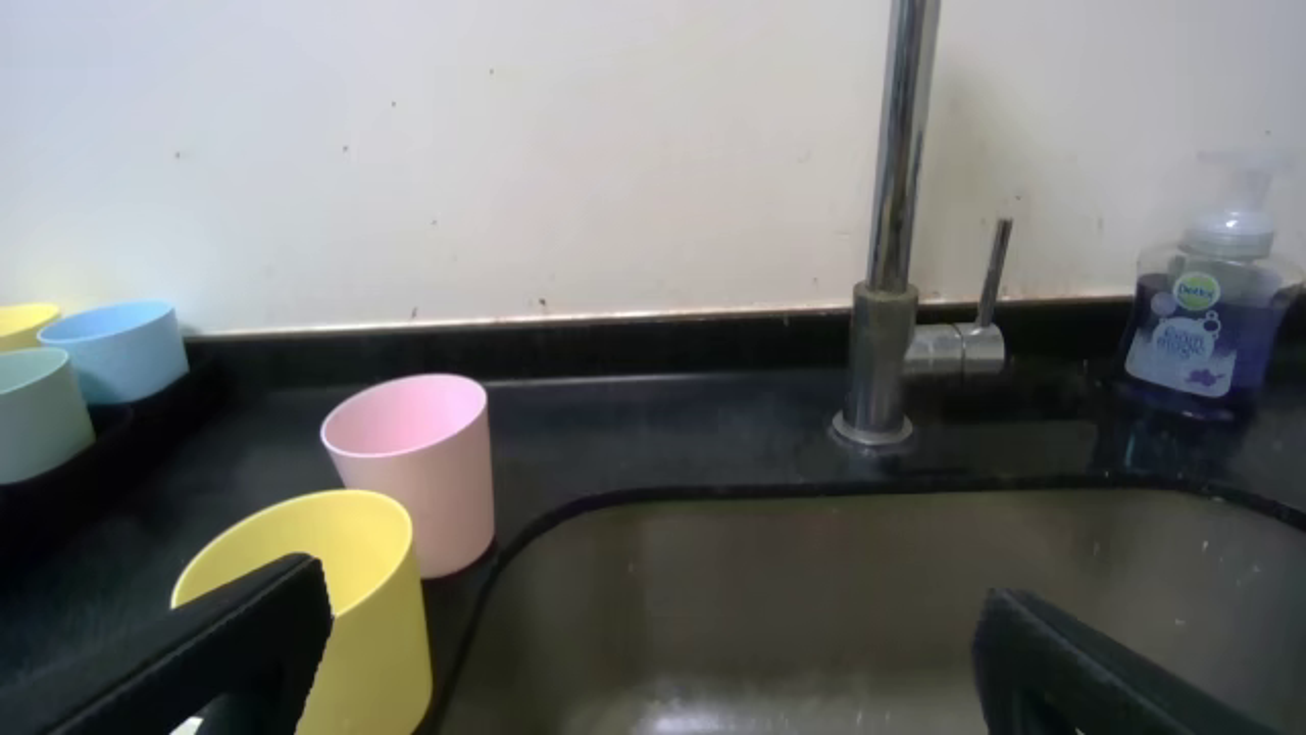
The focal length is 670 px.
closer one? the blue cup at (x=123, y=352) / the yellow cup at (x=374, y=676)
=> The yellow cup, by the look of it.
